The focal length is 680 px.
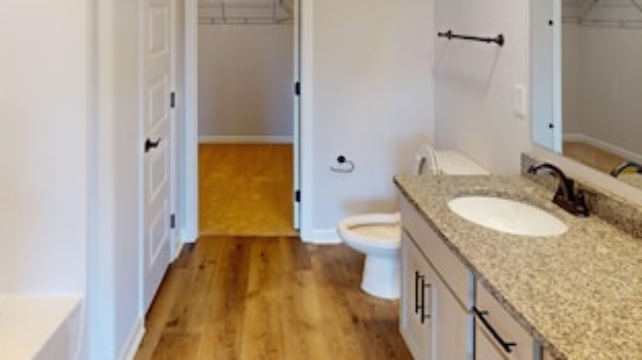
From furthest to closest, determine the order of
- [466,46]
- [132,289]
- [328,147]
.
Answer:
1. [328,147]
2. [466,46]
3. [132,289]

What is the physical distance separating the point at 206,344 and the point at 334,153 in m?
1.82

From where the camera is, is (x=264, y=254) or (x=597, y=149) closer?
(x=597, y=149)

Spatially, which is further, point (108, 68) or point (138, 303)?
point (138, 303)

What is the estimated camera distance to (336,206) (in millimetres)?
4526

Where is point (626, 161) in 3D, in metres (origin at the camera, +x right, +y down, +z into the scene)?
(0.93, -0.06, 2.17)

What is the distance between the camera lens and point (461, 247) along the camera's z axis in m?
1.91

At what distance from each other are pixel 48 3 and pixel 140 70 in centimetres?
66

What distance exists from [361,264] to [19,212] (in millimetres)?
2144

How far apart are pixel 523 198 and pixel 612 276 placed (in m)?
0.80

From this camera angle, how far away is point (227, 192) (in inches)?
231

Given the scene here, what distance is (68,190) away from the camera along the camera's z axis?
2.43 metres

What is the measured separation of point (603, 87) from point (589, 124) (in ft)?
0.45

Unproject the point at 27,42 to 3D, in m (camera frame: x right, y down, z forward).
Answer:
(-1.05, -0.49, 2.35)

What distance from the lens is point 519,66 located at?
9.52ft

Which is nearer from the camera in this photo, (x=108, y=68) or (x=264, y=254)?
(x=108, y=68)

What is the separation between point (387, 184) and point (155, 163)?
5.62 feet

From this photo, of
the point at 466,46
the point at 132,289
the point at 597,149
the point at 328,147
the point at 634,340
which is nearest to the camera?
the point at 634,340

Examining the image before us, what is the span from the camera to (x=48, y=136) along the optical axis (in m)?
2.41

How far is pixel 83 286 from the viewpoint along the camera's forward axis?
8.17 feet

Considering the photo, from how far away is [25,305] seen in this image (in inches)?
94.6

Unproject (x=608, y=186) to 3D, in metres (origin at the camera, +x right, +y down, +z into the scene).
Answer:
(0.90, 0.02, 2.23)

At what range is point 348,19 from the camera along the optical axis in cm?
431
